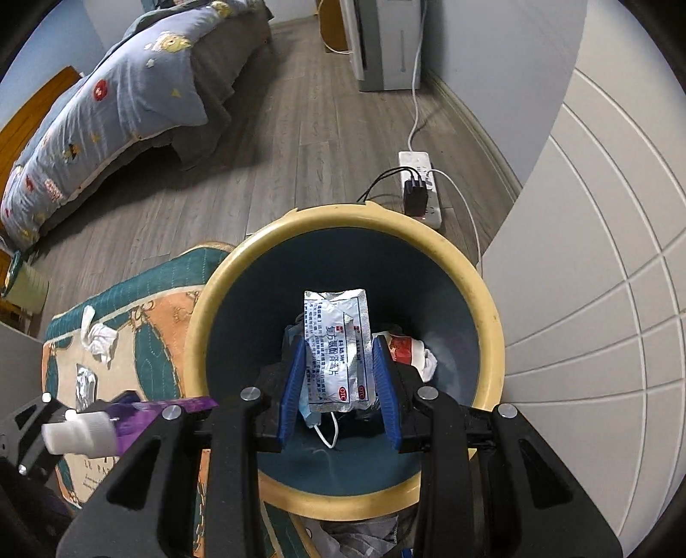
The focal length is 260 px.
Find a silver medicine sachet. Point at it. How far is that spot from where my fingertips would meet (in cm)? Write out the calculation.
Where the fingertips would meet: at (341, 353), depth: about 12.9 cm
Silver medicine sachet: at (337, 343), depth: about 11.7 cm
Forward = object depth - fingertip depth = 11.7 - 12.9 = -1.2 cm
Right of the fingertips: about -0.2 cm
Down from the fingertips: about -0.8 cm
Total distance = sqrt(forward^2 + right^2 + down^2) = sqrt((-1.2)^2 + (-0.2)^2 + (-0.8)^2) = 1.5 cm
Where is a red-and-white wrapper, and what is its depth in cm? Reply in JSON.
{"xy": [403, 348], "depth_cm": 32.4}
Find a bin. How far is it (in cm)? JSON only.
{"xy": [201, 309], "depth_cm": 21.0}
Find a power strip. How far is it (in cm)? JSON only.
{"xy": [431, 215], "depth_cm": 49.8}
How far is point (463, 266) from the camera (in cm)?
19.3
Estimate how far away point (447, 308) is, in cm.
23.0
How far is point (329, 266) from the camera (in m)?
0.280
